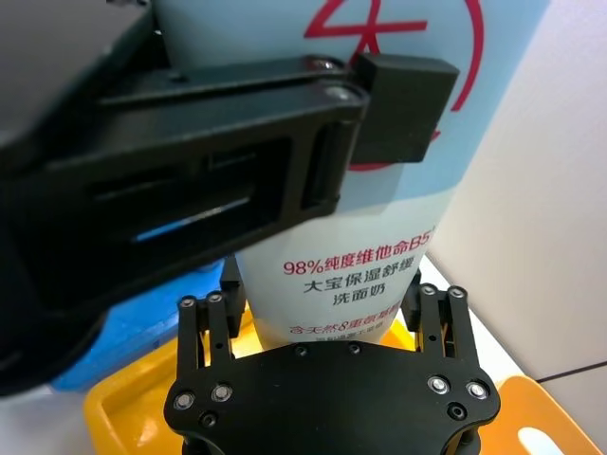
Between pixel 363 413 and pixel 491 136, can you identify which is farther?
pixel 491 136

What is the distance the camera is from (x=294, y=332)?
0.408ft

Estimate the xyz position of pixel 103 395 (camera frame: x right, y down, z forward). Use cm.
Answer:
(-12.4, 10.4, 22.7)

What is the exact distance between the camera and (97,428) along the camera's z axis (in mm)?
223

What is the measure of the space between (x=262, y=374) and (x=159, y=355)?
6.57 inches

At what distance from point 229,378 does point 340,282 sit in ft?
0.165

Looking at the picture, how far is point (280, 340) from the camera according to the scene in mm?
133

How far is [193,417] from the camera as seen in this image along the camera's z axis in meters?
0.103

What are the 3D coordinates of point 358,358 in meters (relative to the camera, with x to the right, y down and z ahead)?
(0.017, 0.042, 0.117)

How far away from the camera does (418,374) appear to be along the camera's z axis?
0.112m

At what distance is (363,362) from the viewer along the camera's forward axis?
11.6 centimetres

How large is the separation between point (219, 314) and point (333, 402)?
61 millimetres

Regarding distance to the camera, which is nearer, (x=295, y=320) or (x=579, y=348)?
(x=295, y=320)

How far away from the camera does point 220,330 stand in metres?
0.142

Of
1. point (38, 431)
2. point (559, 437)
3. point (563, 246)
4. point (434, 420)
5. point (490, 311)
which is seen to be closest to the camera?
point (434, 420)

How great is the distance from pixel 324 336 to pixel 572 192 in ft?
1.191

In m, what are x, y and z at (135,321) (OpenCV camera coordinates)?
(-0.146, 0.082, 0.318)

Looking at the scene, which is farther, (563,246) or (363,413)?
(563,246)

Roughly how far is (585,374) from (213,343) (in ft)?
1.540

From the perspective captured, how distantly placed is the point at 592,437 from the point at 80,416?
0.544 meters

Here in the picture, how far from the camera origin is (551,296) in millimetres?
417

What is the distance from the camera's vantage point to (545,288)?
41.9cm

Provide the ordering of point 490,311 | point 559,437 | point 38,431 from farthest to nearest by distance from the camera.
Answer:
point 490,311 → point 559,437 → point 38,431
